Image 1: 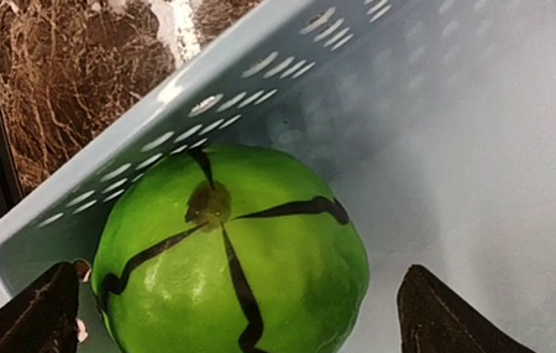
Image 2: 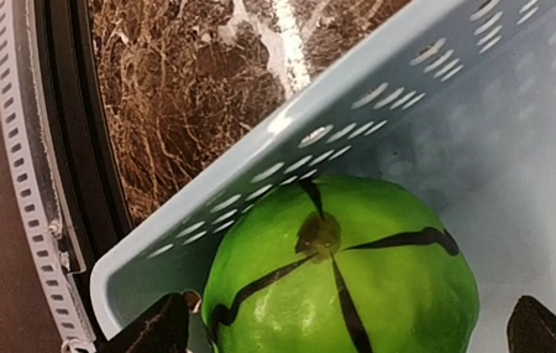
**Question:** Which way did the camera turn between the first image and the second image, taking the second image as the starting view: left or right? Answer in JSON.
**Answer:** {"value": "right"}

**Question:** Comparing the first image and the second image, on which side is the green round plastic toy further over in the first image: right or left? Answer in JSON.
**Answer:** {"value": "left"}

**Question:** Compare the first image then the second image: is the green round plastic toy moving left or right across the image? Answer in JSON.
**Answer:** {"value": "right"}

